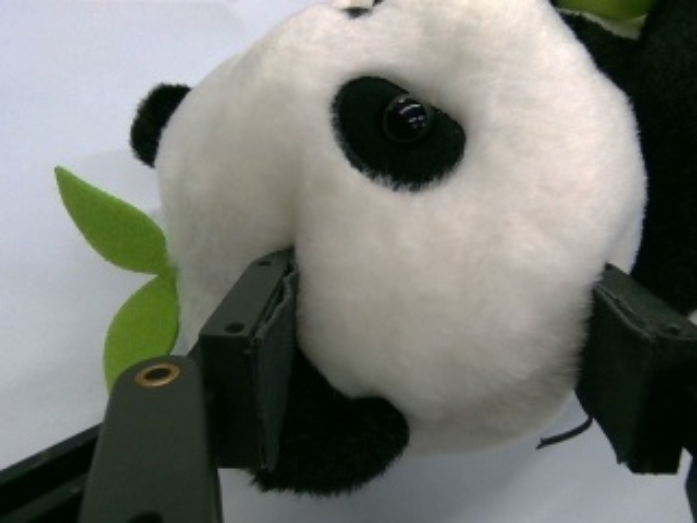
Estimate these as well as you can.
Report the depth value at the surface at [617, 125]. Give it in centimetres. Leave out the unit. 7.8
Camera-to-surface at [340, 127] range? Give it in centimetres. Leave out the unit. 8.7
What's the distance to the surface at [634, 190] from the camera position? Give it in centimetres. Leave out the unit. 7.9
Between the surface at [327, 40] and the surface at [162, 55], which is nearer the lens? surface at [327, 40]
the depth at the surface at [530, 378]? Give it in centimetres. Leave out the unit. 8.2
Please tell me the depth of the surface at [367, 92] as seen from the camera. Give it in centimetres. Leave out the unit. 8.7
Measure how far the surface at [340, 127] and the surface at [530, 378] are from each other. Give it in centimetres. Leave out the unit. 5.7
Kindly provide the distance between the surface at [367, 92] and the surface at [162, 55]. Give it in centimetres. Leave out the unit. 20.4
